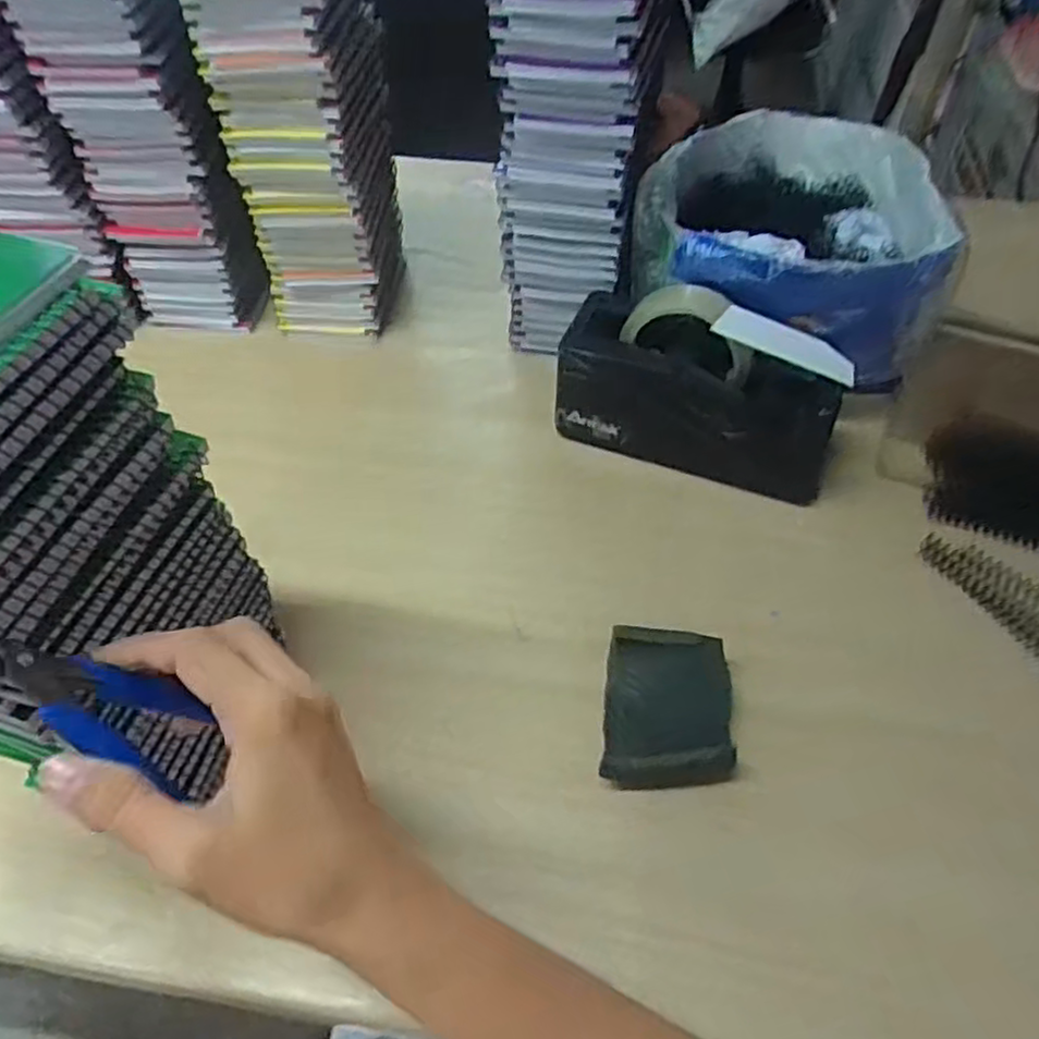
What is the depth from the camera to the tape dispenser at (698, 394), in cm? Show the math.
Edges: (557, 356), (831, 437)
Physical size parallel to the image plane ≈ 20.3 cm
Size in the image = √((831 - 557)² + (437 - 356)²) = 286 px
Focal length ≈ 760 px
Distance from the camera = focal length · physical size / size in the image = 760 · 20.3 / 286 = 53.9 cm
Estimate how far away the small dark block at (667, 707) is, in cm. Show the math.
Edges: (664, 629), (664, 790)
Physical size parallel to the image plane ≈ 9.3 cm
Size in the image = 790 - 629 = 161 px
Distance from the camera = focal length · physical size / size in the image = 760 · 9.3 / 161 = 43.9 cm
